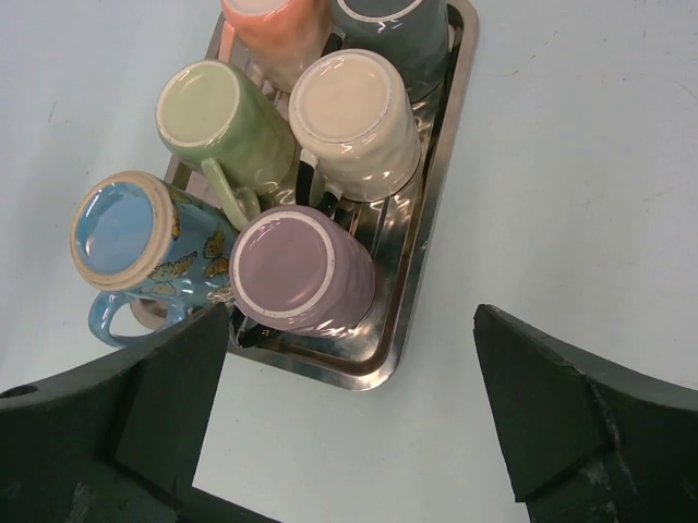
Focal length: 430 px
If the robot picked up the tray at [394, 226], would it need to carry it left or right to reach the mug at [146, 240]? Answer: left
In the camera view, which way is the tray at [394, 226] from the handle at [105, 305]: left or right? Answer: right
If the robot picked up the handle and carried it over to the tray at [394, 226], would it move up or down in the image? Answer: up
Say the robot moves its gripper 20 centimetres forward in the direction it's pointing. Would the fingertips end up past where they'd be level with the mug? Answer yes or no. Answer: Yes.
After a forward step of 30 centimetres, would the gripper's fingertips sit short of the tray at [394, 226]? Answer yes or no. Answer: No.
